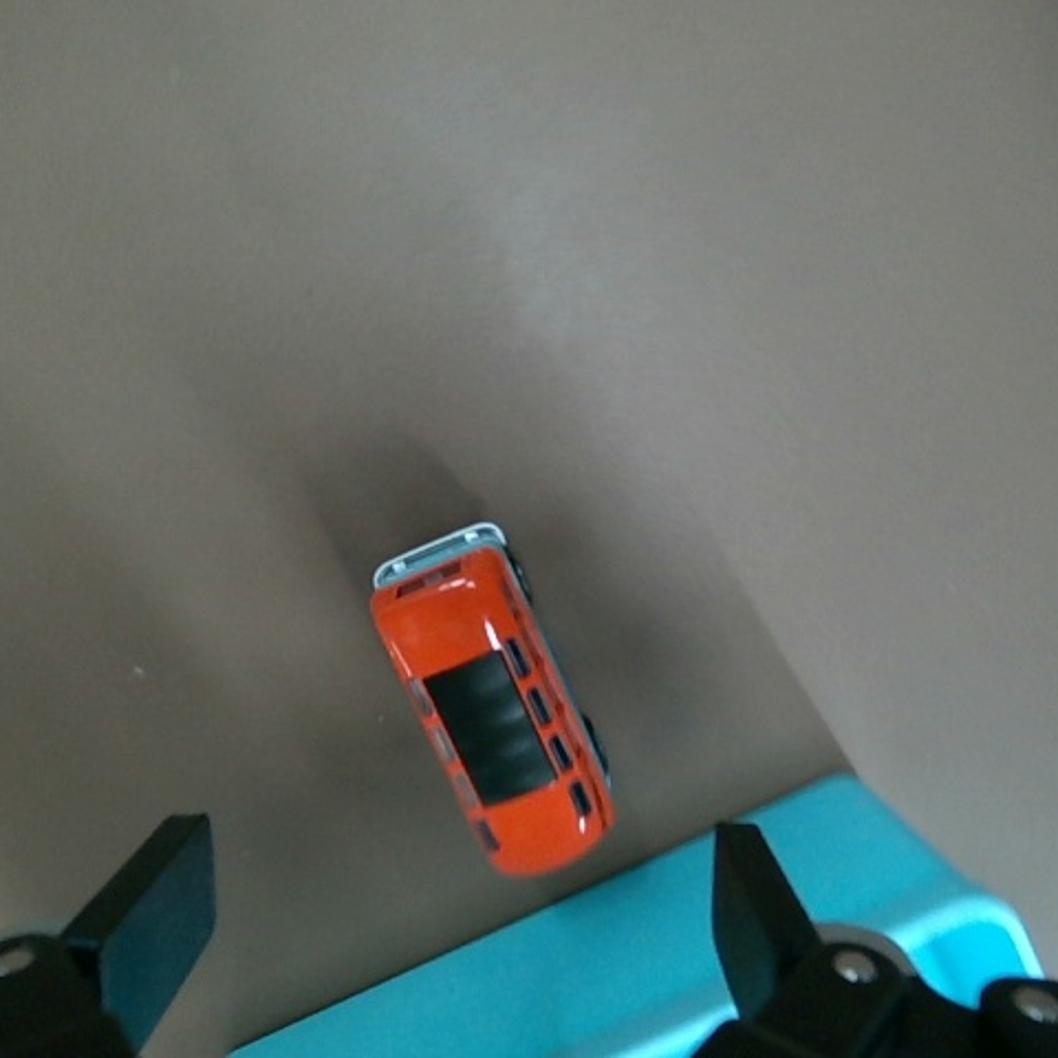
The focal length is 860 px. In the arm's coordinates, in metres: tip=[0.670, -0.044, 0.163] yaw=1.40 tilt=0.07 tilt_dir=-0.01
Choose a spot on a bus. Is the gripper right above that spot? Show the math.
Bus: at (490, 704)
Spot straight below the gripper: (486, 655)
Gap right in the picture ≈ 0.001 m
Gap up in the picture ≈ -0.017 m
Picture right, in the arm's axes = (cos(yaw), sin(yaw)) = (cos(1.40), sin(1.40)) = (0.170, 0.985)
Picture up, in the arm's axes = (-sin(yaw), cos(yaw)) = (-0.985, 0.170)
Move = gap right × picture right + gap up × picture up = 0.001 × (0.170, 0.985) + (-0.017) × (-0.985, 0.170) = (0.017, -0.002) m
Target = tip + move = (0.670, -0.044) + (0.017, -0.002) = (0.687, -0.046) m
Distance to move = √(0.017² + (-0.002)²) = 0.017 m
Lined up (within 0.02 m)? 0.017 < 0.02, so yes
